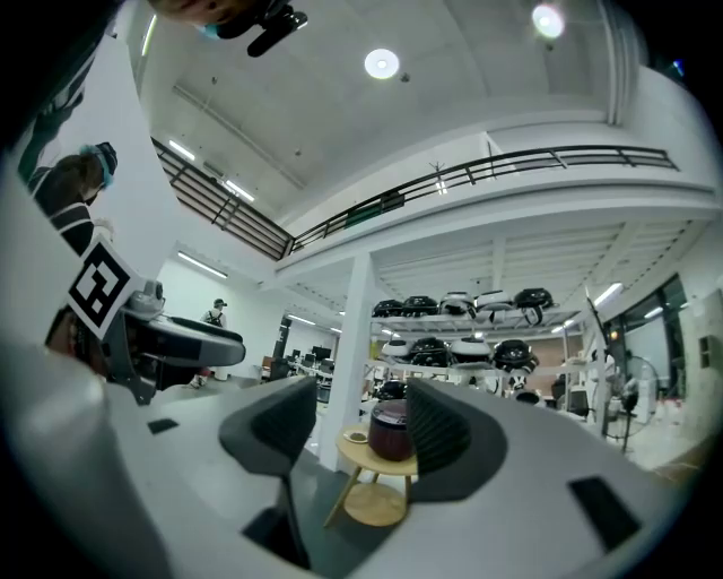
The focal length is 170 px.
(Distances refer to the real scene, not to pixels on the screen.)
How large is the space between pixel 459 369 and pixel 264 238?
4.091 meters

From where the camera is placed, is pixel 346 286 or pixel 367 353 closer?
pixel 367 353

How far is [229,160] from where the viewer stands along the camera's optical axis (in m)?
3.858

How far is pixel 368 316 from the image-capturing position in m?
1.788

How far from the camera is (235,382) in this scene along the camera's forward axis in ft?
10.360

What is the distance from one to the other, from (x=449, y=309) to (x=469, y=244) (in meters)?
1.144

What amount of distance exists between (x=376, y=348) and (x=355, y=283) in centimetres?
74.8

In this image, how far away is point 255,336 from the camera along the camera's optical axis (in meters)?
4.077

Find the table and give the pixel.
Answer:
[376,457]

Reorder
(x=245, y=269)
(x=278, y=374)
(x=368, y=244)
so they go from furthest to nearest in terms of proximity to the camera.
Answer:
1. (x=278, y=374)
2. (x=245, y=269)
3. (x=368, y=244)

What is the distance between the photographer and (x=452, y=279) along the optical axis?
266.2 cm

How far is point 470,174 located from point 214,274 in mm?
5431

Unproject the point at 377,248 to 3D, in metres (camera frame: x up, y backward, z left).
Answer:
(0.503, -1.924, -0.180)

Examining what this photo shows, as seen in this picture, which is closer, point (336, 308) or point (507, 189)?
point (507, 189)

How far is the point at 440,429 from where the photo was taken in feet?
0.204

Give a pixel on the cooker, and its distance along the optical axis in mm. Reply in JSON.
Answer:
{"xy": [391, 432], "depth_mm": 559}

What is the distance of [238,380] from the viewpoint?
337.7 cm

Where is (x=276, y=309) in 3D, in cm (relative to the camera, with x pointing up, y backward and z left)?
(-51.0, -464.6, 250.8)

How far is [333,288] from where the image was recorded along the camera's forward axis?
3759mm
